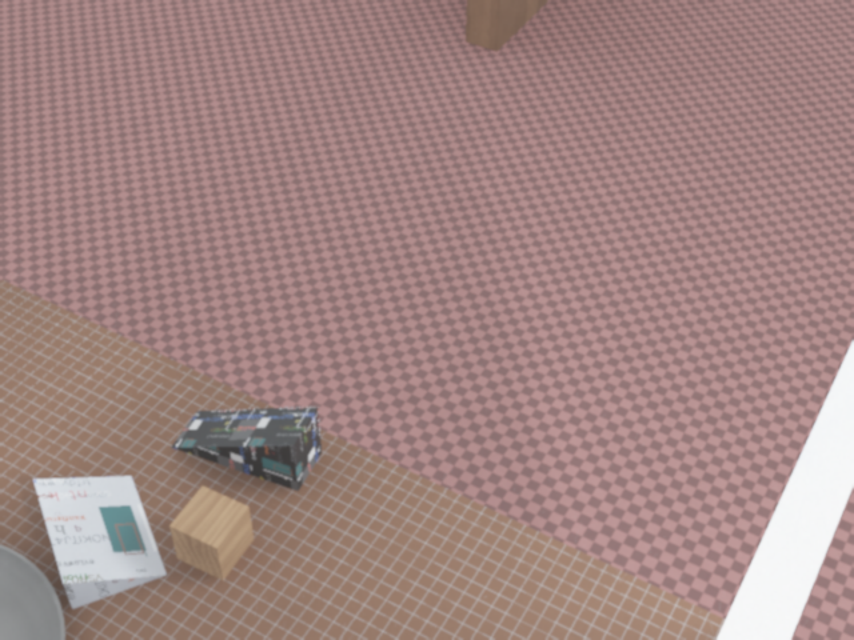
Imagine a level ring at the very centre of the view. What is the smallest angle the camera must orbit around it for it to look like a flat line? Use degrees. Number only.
45
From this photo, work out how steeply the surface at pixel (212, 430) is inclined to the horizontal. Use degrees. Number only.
26
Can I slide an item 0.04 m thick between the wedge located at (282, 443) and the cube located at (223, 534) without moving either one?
Yes.
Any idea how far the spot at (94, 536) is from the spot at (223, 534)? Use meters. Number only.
0.12
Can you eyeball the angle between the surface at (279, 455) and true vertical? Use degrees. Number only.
0
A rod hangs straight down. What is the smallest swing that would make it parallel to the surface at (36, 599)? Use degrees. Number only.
64
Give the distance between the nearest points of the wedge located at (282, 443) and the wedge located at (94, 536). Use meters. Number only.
0.05
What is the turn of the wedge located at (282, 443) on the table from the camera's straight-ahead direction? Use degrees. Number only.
69
